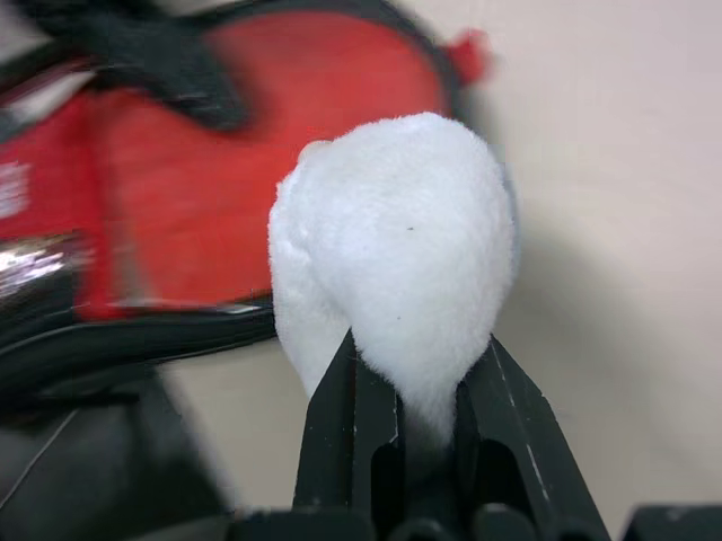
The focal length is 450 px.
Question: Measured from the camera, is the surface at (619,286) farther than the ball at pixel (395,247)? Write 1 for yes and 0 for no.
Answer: 1

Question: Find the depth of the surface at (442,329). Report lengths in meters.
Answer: Approx. 0.065 m.

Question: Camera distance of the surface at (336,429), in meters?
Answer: Approx. 0.062 m.

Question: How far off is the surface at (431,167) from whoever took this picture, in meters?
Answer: Approx. 0.070 m.

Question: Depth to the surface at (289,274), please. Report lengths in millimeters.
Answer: Approx. 102 mm.

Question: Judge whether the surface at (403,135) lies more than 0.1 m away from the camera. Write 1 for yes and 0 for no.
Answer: 0

